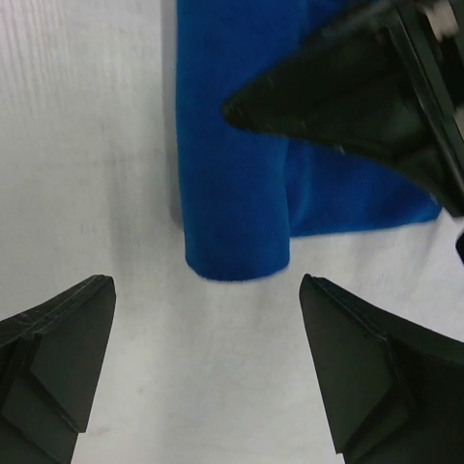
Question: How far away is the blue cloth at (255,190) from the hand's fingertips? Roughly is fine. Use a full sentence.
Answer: The gap from the gripper tips to the blue cloth at (255,190) is around 0.07 m.

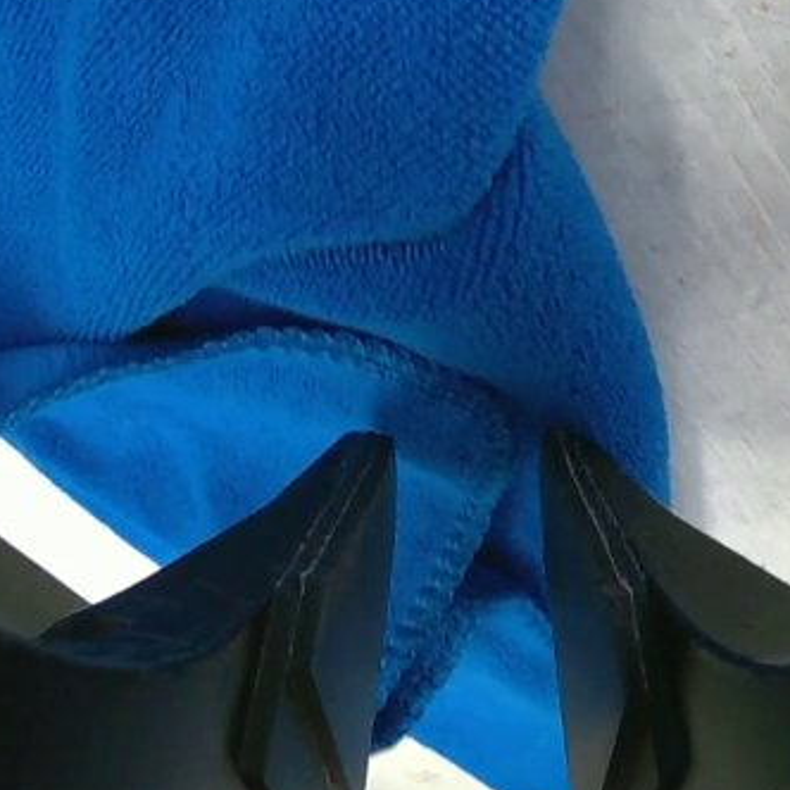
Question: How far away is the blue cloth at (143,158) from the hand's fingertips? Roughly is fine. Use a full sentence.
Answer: The gap from the gripper tips to the blue cloth at (143,158) is around 0.06 m.

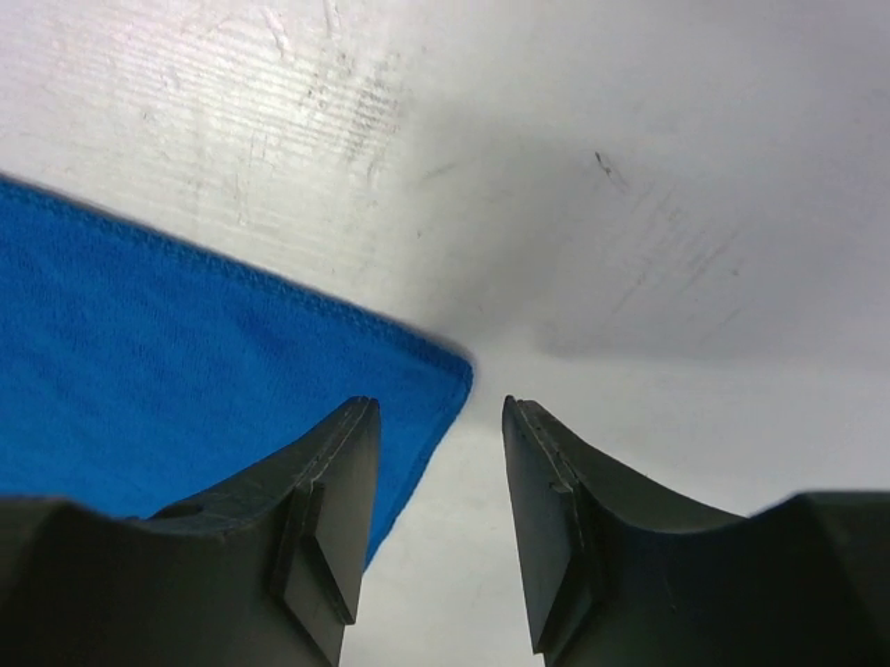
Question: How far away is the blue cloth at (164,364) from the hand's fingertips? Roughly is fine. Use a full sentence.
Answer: The gap from the gripper tips to the blue cloth at (164,364) is around 0.10 m.

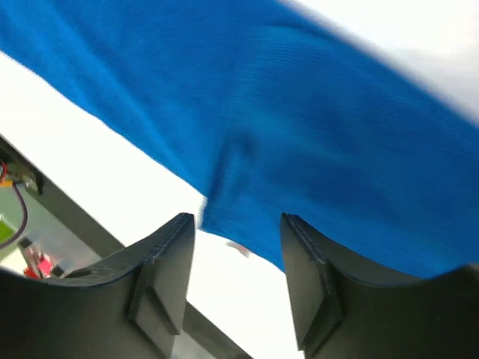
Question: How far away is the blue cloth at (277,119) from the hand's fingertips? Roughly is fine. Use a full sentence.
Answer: The gap from the gripper tips to the blue cloth at (277,119) is around 0.05 m.

